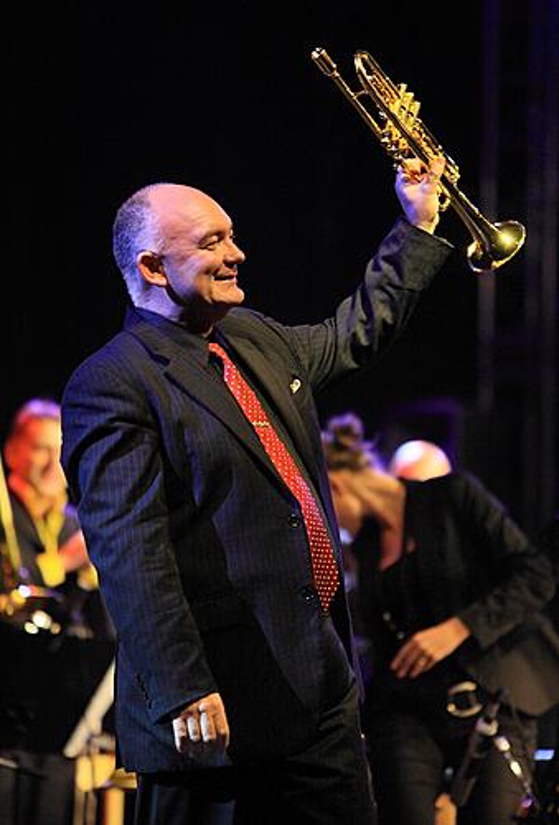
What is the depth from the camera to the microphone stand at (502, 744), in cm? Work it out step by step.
Edges: (457, 684), (457, 813)
True size parallel to the image plane ≈ 42.1 cm
Apparent size = 813 − 684 = 129 px
Focal length ≈ 3280 px
Depth = focal length × true size / apparent size = 3280 × 42.1 / 129 = 1070.4 cm
